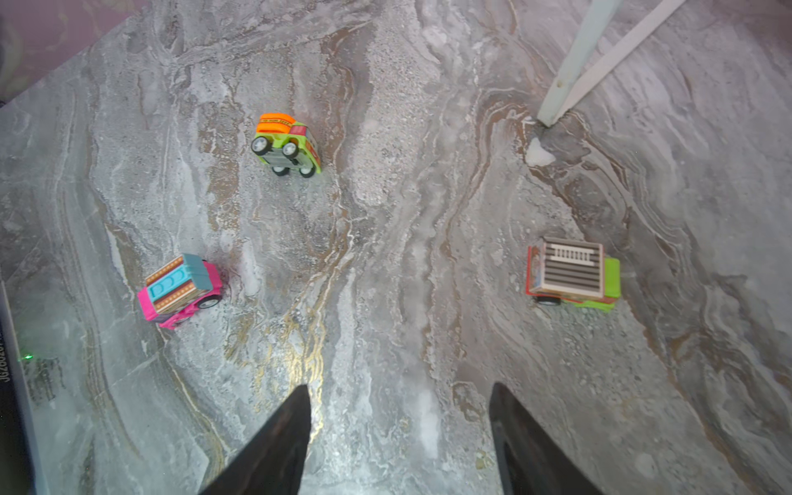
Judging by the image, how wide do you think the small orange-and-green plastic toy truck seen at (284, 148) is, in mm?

About 45 millimetres

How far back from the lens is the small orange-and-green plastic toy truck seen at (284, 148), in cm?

About 19.2 centimetres

